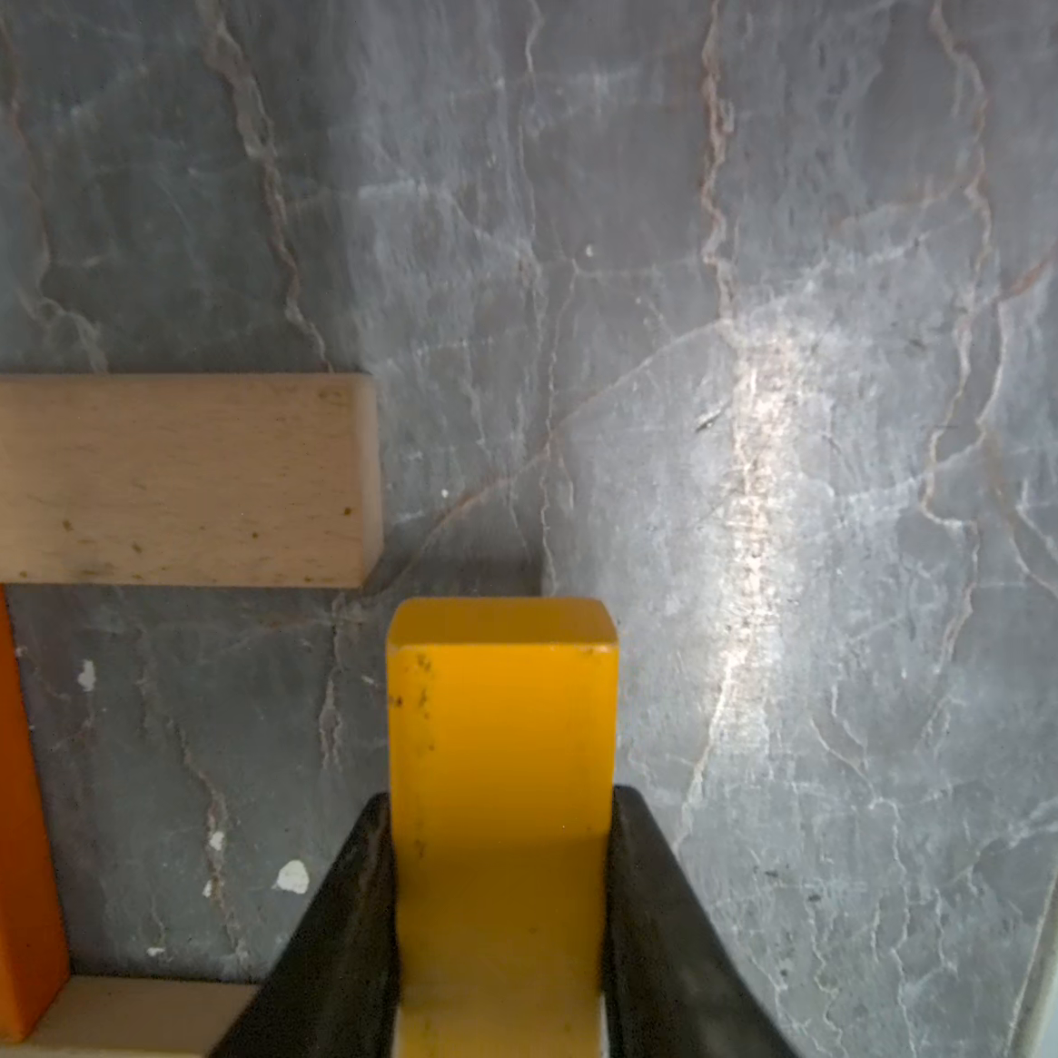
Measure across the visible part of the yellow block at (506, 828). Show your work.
Real span: about 2.8 cm
Edges: (392, 828), (608, 828)
Span in the image = 608 - 392 = 216 px
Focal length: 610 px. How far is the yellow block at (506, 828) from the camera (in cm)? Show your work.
Depth = focal length * real span / span in the image = 610 * 2.8 / 216 = 7.9 cm
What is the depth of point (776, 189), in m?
0.091
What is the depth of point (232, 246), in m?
0.097
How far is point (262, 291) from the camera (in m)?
0.098
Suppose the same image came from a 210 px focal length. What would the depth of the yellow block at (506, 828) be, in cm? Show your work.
Depth = focal length * real span / span in the image = 210 * 2.8 / 216 = 2.7 cm
